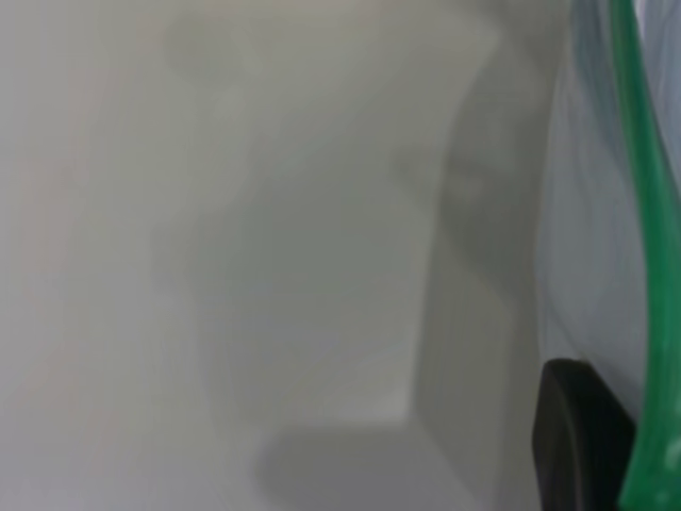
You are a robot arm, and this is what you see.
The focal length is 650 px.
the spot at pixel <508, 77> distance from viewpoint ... 24.8 centimetres
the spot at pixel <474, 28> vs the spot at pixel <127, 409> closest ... the spot at pixel <127, 409>
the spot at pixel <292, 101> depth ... 24.8 centimetres
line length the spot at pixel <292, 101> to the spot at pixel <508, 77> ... 8.2 centimetres
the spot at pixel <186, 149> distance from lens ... 24.4 centimetres
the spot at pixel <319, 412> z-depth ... 21.8 centimetres
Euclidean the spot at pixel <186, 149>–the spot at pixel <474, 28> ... 12.0 centimetres
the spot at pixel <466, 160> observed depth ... 24.0 centimetres
